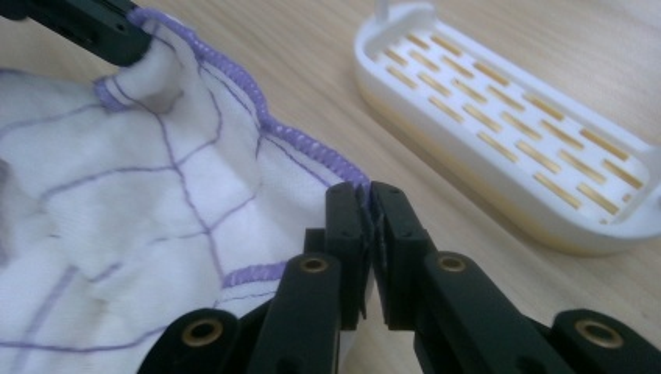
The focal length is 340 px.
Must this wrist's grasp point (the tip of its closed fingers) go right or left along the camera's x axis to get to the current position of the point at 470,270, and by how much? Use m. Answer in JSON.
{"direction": "right", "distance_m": 0.019}

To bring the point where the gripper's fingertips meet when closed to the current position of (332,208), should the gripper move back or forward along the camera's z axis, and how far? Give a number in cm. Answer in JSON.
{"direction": "back", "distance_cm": 2.2}

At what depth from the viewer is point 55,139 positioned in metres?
0.172

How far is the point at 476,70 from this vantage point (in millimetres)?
185

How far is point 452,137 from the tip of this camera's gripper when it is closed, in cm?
6.9

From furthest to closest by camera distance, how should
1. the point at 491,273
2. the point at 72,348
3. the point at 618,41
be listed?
the point at 618,41 > the point at 491,273 > the point at 72,348

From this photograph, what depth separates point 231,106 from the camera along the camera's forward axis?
0.589 feet

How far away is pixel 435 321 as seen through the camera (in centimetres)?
6.5

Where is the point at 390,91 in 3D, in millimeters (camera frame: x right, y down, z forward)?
(30, -48, 170)

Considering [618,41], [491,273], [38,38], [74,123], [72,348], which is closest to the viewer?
[72,348]

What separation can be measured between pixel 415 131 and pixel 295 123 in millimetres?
68

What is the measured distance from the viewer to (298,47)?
0.224 metres

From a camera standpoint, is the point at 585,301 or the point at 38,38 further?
the point at 38,38

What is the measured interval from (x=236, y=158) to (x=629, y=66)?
0.739 feet

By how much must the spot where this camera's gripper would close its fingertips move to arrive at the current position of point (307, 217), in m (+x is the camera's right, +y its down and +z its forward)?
(-0.018, 0.006, 0.026)

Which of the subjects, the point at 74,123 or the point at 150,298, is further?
the point at 74,123

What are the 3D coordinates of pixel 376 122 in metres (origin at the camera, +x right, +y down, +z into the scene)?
(0.026, -0.036, 0.190)

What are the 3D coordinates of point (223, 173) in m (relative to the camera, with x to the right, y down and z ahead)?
(-0.055, -0.007, 0.176)

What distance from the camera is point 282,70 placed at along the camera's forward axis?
0.216 metres

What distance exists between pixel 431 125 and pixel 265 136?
0.261 ft

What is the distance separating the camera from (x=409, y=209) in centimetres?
8.8

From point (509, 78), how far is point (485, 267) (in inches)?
4.00

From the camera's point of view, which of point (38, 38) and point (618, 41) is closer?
point (618, 41)

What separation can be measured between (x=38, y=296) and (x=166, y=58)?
12.1 cm

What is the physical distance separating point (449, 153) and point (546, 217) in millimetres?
49

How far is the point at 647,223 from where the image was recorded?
0.125 metres

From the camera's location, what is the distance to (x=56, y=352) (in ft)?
0.399
